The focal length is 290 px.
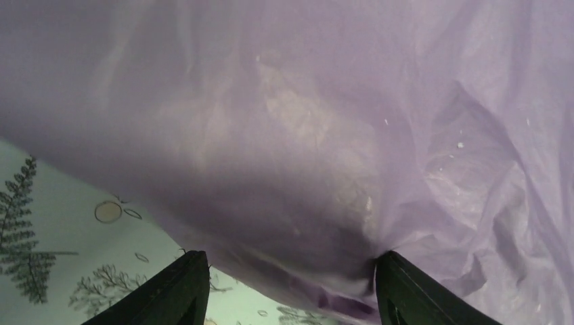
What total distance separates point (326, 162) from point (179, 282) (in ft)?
0.269

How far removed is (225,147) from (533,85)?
20.0 cm

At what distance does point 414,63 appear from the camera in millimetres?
163

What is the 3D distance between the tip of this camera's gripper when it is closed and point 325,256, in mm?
37

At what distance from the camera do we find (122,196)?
0.358 ft

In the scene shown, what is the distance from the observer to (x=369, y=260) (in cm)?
12.1

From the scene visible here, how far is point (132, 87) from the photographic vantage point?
0.114 metres

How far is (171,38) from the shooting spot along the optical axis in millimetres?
121

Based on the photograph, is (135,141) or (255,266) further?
(255,266)

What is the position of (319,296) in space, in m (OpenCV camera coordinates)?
(0.015, 0.062, 0.135)

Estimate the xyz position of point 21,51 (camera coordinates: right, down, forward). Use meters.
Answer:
(-0.087, -0.036, 0.095)

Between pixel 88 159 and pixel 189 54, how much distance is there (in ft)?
0.187

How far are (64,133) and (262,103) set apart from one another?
7.5 cm

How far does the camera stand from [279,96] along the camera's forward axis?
5.35 inches

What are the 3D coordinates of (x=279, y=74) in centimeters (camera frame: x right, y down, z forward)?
(-0.4, -4.0, 13.7)

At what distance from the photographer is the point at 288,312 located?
148 mm

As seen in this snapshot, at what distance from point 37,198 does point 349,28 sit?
14.9 centimetres

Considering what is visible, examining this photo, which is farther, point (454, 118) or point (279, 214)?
point (454, 118)

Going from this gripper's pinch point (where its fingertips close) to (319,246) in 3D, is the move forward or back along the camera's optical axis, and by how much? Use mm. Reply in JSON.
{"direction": "forward", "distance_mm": 35}

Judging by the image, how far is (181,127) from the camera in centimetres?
12.1

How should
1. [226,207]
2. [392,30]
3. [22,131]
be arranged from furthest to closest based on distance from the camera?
[392,30] > [226,207] > [22,131]

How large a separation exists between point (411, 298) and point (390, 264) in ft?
0.050

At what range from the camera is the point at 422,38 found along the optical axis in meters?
0.164

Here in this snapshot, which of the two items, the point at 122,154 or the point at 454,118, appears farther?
the point at 454,118

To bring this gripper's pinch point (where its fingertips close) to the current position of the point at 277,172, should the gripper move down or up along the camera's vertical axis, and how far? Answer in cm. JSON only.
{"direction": "up", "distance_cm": 3.0}

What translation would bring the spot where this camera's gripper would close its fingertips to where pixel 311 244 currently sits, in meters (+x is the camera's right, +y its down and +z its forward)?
(0.009, 0.003, 0.035)

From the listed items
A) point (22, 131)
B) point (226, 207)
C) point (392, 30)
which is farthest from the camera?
point (392, 30)
